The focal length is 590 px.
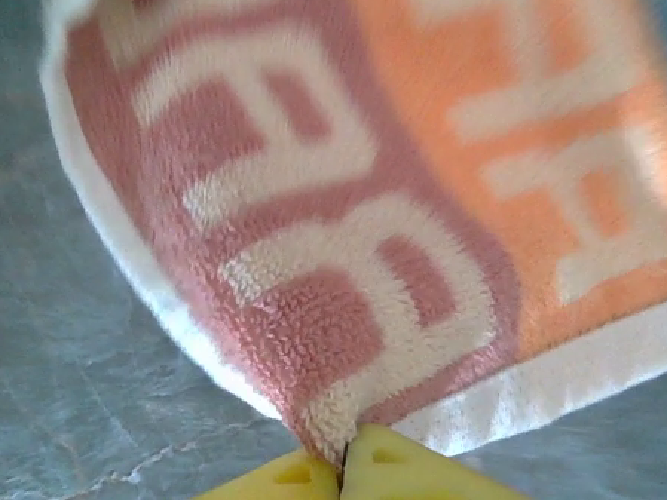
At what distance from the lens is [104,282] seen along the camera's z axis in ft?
0.434

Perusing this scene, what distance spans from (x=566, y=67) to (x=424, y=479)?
96 mm

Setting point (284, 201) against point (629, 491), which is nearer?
point (284, 201)

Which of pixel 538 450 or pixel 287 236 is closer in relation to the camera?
pixel 287 236

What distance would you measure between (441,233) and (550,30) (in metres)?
0.049

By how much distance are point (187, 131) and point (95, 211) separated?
1.10 inches

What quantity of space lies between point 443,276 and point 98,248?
3.02 inches

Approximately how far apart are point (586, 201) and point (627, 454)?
67 mm

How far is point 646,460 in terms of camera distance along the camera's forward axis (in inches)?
5.73

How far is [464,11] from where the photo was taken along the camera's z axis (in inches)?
4.81

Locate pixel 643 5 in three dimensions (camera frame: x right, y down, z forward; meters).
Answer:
(0.068, -0.053, 0.126)

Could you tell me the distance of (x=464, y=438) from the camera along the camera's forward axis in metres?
0.126

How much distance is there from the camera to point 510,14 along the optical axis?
12.3cm

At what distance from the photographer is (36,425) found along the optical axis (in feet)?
0.447

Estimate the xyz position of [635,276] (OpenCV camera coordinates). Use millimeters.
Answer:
(68, 6, 131)

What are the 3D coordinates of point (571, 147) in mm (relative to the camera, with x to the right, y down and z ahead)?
(52, -22, 127)

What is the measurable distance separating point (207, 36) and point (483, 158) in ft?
0.208

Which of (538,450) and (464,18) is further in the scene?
(538,450)

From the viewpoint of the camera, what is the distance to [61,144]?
0.411 ft

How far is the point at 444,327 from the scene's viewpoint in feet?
0.402

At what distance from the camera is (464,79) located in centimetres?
12.4
